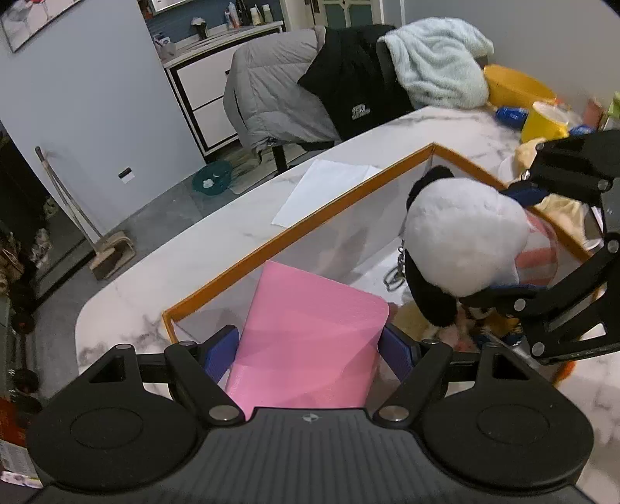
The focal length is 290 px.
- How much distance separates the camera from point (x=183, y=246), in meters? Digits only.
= 0.389
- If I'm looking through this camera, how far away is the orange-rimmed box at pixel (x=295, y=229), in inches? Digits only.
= 8.6
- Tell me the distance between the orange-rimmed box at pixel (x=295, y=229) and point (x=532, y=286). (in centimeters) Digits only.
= 16.7
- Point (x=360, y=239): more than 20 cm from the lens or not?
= yes
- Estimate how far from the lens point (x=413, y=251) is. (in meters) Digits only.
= 0.169
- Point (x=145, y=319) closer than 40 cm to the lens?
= yes
